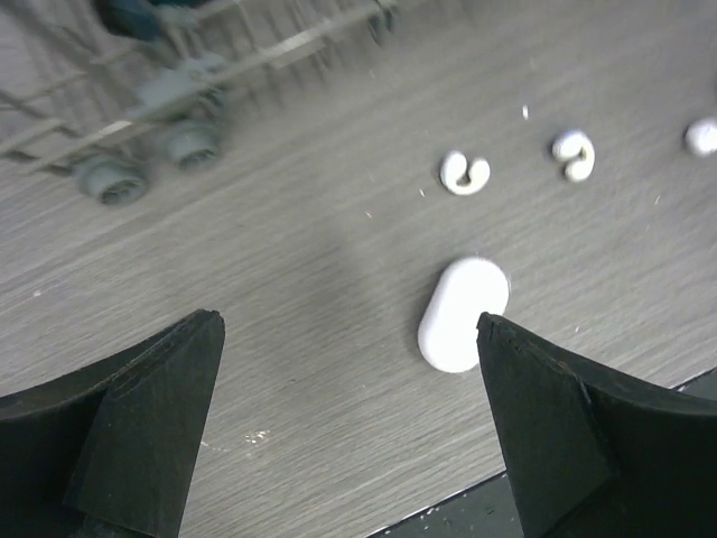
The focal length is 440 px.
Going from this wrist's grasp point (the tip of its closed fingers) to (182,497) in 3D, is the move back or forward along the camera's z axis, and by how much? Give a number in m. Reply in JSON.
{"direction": "back", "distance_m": 0.034}

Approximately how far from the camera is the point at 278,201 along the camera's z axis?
26.2 cm

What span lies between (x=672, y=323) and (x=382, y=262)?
18.0cm

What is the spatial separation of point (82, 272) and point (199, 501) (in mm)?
153

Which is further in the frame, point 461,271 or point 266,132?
point 266,132

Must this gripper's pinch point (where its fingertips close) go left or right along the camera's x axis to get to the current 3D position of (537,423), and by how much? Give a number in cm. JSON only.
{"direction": "right", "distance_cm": 4.5}

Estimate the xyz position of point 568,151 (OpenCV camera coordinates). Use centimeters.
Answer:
(12.2, -7.0, 25.6)

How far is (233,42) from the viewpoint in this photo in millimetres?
262

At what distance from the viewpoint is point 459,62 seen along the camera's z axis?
265mm

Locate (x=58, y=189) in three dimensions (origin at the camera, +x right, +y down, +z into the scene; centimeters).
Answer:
(-18.1, -4.9, 26.1)

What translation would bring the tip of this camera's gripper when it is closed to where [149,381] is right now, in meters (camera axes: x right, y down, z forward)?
(-0.043, 0.006, -0.052)

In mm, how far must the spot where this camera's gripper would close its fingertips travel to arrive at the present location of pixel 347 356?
116

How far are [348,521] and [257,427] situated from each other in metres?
0.078

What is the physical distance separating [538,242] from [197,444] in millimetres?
217

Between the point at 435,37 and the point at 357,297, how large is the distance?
0.539 feet

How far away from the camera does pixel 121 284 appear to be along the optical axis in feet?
0.854

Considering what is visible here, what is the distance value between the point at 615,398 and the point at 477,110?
0.225 meters

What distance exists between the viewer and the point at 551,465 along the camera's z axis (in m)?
0.095

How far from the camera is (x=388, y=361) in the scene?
26.1cm

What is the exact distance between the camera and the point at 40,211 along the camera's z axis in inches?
10.26

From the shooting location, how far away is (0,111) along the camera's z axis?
26.2cm

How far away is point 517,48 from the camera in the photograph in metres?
0.266

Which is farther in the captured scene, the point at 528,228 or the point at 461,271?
the point at 528,228

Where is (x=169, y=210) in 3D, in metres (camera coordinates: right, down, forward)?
(-0.113, -0.037, 0.261)
